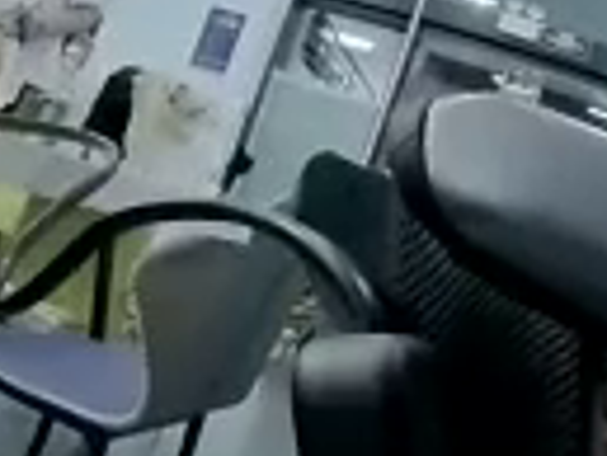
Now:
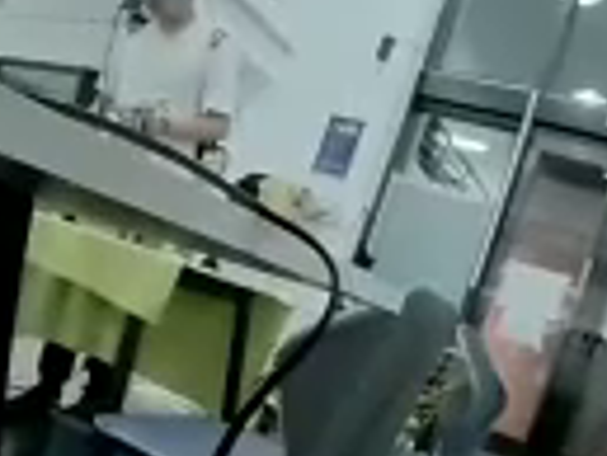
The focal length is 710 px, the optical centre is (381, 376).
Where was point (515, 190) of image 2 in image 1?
[400, 91]
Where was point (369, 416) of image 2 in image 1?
[238, 335]
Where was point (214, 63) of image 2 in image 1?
out of view
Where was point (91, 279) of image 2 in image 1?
out of view
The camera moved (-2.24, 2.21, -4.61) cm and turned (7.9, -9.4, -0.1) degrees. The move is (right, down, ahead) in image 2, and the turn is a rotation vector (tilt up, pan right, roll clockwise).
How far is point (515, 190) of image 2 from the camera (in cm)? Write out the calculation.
Match in image 1: (400, 91)
Lens distortion: too large to triangulate
Depth ≈ 485.5 cm
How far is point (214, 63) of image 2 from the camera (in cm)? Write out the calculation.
Match in image 1: out of view, so can't triangulate
Depth ≈ 229.9 cm
